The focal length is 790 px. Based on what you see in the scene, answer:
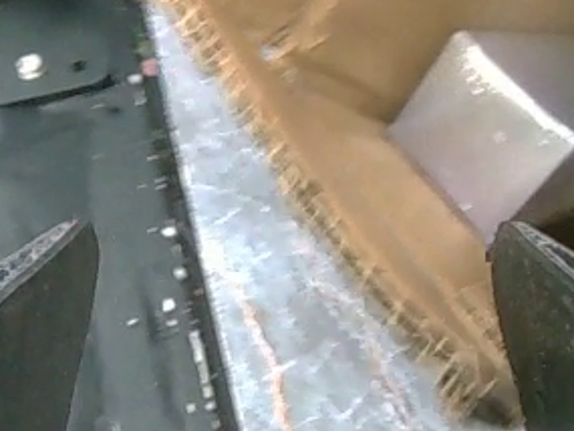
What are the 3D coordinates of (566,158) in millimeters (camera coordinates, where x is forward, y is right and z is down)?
(184, 66, -14)

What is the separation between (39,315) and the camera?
12.1cm

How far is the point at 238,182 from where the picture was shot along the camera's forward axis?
353 mm

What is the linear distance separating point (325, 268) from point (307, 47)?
0.171 meters

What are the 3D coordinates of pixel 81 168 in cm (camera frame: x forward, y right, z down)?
(35.0, -9.1, -2.1)

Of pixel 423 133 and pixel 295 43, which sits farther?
pixel 423 133

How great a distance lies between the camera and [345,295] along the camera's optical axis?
1.113ft

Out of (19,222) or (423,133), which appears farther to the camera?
(19,222)

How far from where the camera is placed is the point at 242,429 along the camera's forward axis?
0.323 metres

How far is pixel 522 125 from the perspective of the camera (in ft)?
0.614

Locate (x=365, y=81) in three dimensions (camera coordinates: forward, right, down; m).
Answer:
(0.201, 0.020, -0.035)

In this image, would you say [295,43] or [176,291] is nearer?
[295,43]

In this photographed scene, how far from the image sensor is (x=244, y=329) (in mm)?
334

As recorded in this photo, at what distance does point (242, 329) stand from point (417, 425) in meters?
0.081

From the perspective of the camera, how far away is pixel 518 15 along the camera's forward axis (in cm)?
22.2

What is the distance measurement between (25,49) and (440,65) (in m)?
0.229

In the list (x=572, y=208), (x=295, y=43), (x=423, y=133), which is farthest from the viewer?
(x=572, y=208)

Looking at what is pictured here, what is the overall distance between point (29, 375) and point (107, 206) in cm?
23.4

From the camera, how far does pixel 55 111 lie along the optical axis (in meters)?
0.358

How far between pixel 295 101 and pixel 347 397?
18.7 cm

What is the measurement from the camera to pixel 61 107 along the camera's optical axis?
1.174 feet

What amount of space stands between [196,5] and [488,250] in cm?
9.1

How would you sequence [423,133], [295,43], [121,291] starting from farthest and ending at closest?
[121,291], [423,133], [295,43]
